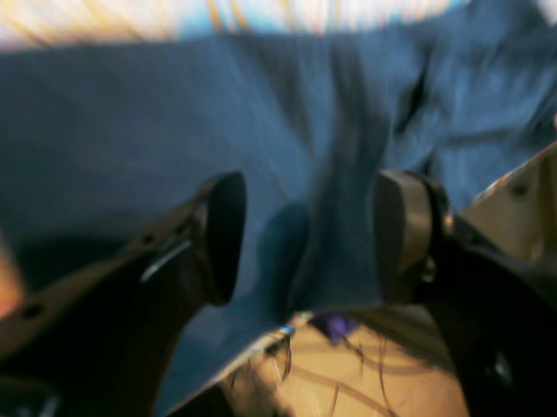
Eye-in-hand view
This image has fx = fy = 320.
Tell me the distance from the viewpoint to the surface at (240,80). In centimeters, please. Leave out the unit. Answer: 18.5
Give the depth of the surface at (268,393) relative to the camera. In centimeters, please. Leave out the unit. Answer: 108.3
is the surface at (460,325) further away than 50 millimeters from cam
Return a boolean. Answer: true
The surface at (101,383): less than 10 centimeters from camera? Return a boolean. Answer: true
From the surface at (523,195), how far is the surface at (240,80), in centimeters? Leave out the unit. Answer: 204.6
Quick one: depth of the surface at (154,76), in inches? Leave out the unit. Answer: 6.7
